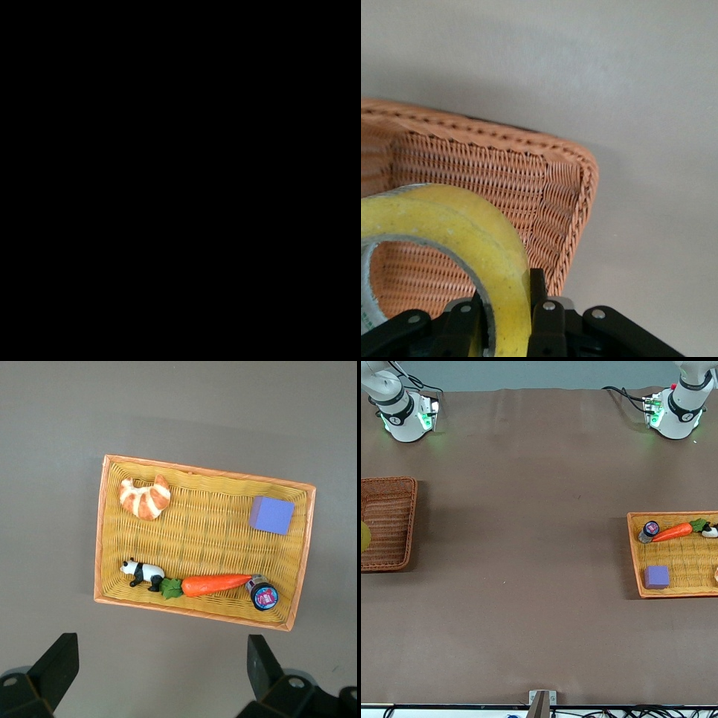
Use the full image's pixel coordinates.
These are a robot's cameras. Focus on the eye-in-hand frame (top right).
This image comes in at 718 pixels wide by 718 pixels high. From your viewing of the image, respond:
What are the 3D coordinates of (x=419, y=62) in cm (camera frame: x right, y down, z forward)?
(-11.9, -11.5, 28.2)

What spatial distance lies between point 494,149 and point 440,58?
0.346ft

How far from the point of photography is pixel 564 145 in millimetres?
254

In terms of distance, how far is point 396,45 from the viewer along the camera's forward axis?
27.5 cm

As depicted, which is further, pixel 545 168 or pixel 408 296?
pixel 408 296

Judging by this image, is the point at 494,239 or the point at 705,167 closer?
the point at 494,239

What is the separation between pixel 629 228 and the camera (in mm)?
365

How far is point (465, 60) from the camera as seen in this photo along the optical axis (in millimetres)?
285

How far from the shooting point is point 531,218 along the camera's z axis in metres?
0.340

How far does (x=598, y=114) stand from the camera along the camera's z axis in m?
0.315

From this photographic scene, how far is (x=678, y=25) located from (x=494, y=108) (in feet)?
0.670

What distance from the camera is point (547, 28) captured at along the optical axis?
0.282m

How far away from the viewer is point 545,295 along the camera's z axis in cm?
13.0

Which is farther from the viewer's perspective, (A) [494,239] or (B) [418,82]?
(B) [418,82]

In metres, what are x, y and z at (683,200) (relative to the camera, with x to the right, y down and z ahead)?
(0.179, 0.027, 0.359)

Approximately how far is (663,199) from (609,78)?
0.530 feet

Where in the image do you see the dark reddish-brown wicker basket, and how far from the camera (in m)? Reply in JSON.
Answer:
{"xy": [493, 186], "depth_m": 0.324}

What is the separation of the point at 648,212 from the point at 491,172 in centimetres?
20.0

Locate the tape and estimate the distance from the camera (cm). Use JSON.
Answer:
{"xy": [434, 238], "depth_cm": 11.2}
